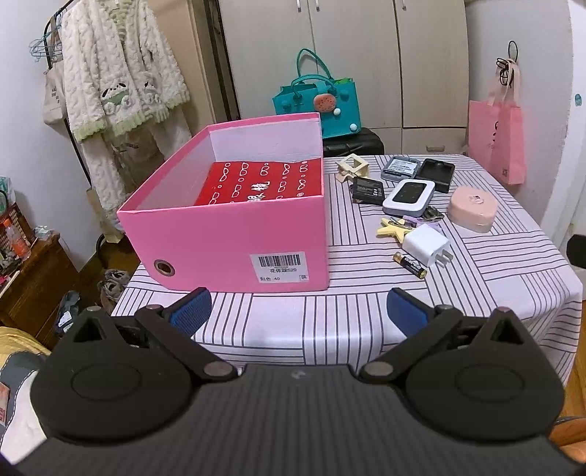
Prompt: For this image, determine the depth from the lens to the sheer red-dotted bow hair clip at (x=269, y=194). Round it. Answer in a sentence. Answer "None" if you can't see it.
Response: None

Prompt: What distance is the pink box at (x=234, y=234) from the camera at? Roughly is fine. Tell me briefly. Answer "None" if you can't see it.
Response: Approximately 232 mm.

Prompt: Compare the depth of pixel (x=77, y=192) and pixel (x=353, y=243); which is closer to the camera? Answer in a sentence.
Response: That's pixel (x=353, y=243).

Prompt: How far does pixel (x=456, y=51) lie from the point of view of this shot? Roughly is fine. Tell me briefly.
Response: 880 mm or so.

